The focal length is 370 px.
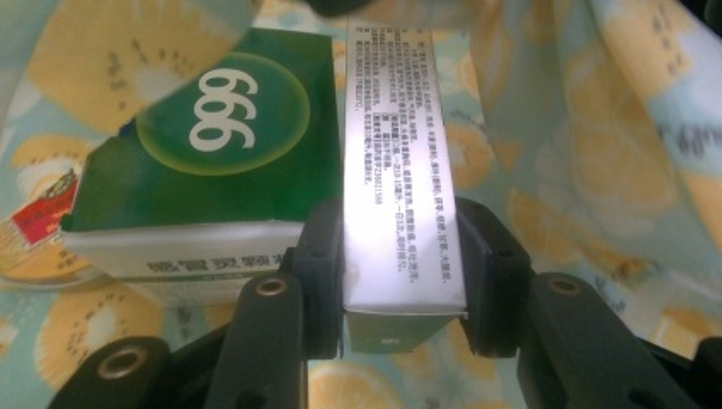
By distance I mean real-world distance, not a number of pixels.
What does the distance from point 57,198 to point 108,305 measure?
52 mm

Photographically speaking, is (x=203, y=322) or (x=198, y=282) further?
(x=203, y=322)

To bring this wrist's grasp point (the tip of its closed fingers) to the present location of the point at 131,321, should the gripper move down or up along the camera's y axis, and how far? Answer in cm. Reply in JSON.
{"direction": "down", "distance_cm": 4.1}

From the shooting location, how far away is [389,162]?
0.092 m

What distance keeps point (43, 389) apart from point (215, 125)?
122mm

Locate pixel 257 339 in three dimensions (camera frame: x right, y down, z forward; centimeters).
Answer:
(-1.5, 2.0, 5.4)

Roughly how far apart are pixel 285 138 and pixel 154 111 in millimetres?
42

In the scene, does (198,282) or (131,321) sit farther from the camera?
(131,321)

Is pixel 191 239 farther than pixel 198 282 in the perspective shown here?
No

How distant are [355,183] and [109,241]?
0.223 ft

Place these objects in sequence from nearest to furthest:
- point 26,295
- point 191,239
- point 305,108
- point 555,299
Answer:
1. point 555,299
2. point 191,239
3. point 305,108
4. point 26,295

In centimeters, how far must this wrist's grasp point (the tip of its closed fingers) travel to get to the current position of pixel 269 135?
4.8

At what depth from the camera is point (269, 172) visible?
11.0 cm

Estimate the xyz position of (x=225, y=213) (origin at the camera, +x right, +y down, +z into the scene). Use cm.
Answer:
(-3.8, 0.3, 10.3)

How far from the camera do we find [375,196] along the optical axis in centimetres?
8.6

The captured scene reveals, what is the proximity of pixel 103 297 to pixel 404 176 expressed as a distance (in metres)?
0.145

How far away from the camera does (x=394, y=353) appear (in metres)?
0.160

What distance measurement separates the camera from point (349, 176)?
0.296 ft

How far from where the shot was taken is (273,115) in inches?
4.72

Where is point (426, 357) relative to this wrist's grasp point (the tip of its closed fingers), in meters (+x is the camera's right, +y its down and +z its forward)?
(0.019, 0.060, 0.051)

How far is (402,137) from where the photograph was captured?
97 mm

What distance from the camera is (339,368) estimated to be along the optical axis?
158 millimetres

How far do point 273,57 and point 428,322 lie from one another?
10.4cm

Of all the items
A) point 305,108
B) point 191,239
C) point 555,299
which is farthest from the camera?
point 305,108

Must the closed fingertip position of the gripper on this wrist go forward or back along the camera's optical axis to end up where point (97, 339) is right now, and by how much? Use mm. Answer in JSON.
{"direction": "forward", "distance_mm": 35}

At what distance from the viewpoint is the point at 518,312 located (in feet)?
0.233

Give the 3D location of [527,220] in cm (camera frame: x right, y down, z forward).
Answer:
(9.2, 0.9, 20.4)
